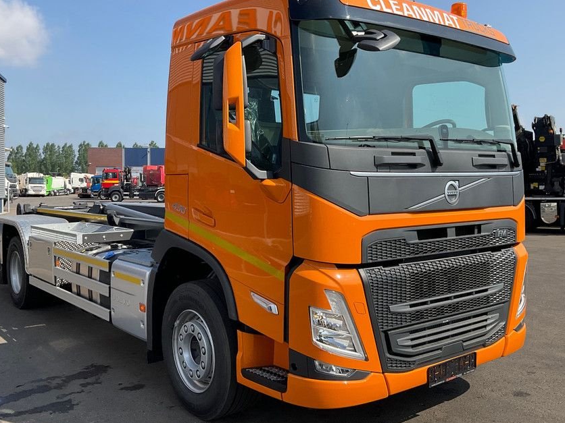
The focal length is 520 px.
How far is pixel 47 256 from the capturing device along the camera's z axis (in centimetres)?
596

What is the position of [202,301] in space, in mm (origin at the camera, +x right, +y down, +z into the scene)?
(-558, 624, 3644)

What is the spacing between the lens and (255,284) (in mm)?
3224

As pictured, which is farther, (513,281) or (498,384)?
(498,384)

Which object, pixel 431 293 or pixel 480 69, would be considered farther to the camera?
pixel 480 69

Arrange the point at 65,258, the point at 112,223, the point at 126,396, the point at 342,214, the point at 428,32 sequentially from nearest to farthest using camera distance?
1. the point at 342,214
2. the point at 428,32
3. the point at 126,396
4. the point at 65,258
5. the point at 112,223

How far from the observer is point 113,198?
4024 centimetres

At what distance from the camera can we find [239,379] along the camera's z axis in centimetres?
334

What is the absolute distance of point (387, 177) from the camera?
3.05 metres

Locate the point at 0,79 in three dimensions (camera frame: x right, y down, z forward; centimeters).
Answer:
(-1600, -747, 2891)

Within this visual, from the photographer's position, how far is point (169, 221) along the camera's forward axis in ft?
13.5

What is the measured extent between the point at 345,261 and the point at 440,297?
2.49ft

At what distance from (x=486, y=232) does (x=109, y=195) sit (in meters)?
41.0

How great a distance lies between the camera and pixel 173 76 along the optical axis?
4.15m

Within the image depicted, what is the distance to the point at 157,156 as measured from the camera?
7469 cm

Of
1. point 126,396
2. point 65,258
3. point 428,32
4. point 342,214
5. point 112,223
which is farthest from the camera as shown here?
point 112,223

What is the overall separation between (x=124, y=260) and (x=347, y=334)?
244cm

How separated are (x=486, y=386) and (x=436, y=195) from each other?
2046 millimetres

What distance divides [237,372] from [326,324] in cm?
81

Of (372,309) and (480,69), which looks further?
(480,69)

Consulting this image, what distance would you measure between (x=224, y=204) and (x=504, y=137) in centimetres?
206

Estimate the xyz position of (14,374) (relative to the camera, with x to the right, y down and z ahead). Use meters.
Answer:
(-2.38, 1.44, 4.61)

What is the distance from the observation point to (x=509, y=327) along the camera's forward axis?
372cm
